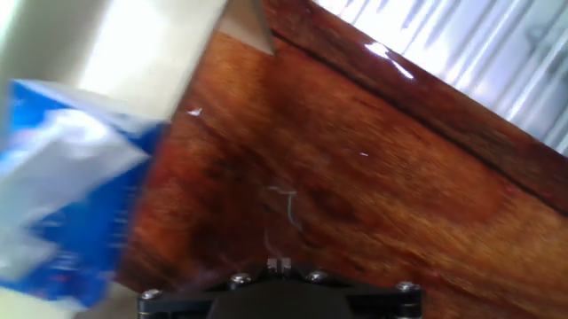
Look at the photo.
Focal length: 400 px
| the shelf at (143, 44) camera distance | 0.296 m |
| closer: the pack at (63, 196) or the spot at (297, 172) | the pack at (63, 196) |
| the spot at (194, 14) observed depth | 0.293 m |
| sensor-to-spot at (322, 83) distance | 0.547 m |
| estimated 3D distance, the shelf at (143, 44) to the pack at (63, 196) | 0.123 m |
